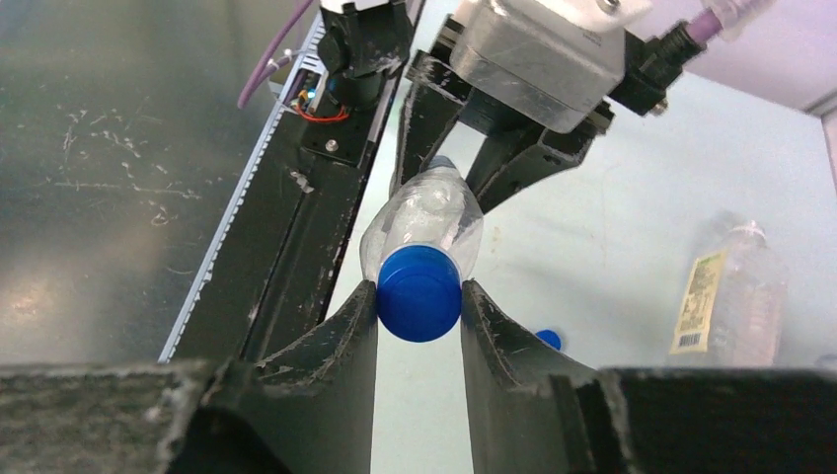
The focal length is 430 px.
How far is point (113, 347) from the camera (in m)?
0.39
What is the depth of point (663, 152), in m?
0.62
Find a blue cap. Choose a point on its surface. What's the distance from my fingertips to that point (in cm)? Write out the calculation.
Where the fingertips would meet: at (420, 288), depth ≈ 14.9 cm
Blue cap: at (418, 292), depth ≈ 13.7 cm
Forward = object depth − fingertip depth = 13.7 − 14.9 = -1.2 cm
Right of the fingertips ≈ 0.0 cm
Down from the fingertips ≈ 0.0 cm
Total distance = √(forward² + right² + down²) = √((-1.2)² + 0.0² + 0.0²) = 1.2 cm
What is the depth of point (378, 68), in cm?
44.5
